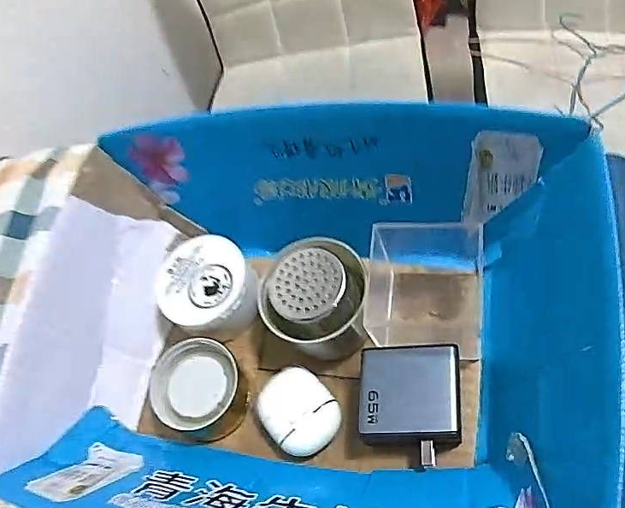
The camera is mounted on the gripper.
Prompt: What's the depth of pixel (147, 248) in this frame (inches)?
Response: 14.8 in

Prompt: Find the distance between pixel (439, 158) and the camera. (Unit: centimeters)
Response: 29.8 cm

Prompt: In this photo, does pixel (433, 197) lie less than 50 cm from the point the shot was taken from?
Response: Yep

